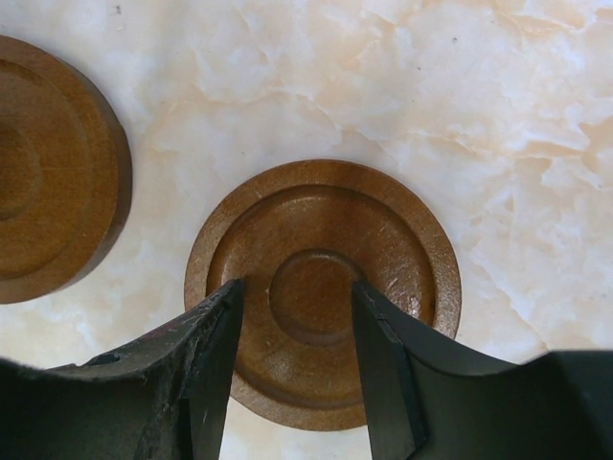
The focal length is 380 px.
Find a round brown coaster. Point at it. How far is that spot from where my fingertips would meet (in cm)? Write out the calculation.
Where the fingertips would meet: at (297, 284), depth ≈ 14.9 cm
Round brown coaster: at (64, 152), depth ≈ 15.1 cm
Forward = object depth − fingertip depth = 15.1 − 14.9 = 0.2 cm
Right of the fingertips ≈ -9.5 cm
Down from the fingertips ≈ -5.3 cm
Total distance = √(forward² + right² + down²) = √(0.2² + (-9.5)² + (-5.3)²) = 10.9 cm
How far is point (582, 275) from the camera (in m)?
0.151
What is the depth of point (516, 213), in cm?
15.1
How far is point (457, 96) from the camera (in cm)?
14.8
